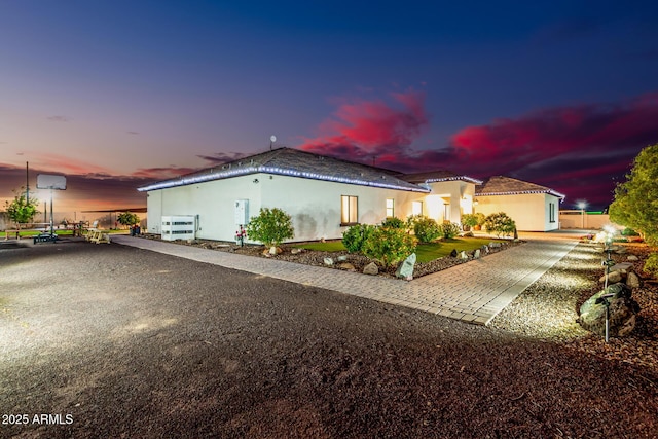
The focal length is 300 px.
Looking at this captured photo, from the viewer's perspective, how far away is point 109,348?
10.9 ft

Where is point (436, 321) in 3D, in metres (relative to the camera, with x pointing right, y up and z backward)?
(1.52, -1.44, -4.25)

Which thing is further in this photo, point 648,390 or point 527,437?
point 648,390

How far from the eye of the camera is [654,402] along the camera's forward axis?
7.78ft

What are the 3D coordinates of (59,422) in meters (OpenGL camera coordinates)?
(-1.93, -1.45, -2.15)

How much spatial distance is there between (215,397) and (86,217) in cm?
3951

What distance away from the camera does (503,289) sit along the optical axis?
607 centimetres

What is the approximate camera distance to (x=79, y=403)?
234cm

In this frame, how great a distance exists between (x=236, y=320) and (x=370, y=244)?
4243 millimetres

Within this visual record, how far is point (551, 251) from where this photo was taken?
11969 mm

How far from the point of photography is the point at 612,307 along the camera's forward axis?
3.83 m

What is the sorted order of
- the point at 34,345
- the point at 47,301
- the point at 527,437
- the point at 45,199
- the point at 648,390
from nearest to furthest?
the point at 527,437 → the point at 648,390 → the point at 34,345 → the point at 47,301 → the point at 45,199

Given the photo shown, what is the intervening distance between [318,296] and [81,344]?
333 centimetres

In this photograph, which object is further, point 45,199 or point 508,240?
point 45,199

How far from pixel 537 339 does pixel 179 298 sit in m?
5.41

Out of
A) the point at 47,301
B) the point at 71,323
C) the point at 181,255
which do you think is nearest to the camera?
the point at 71,323

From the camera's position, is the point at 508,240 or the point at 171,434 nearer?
the point at 171,434

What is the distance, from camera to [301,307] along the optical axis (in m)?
4.80

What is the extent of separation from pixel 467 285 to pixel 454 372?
3.93 m

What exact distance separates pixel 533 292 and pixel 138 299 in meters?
7.34

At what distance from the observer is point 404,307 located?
4863 millimetres

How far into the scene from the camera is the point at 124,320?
4.20m

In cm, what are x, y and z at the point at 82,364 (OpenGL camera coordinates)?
(-241, -142, -294)
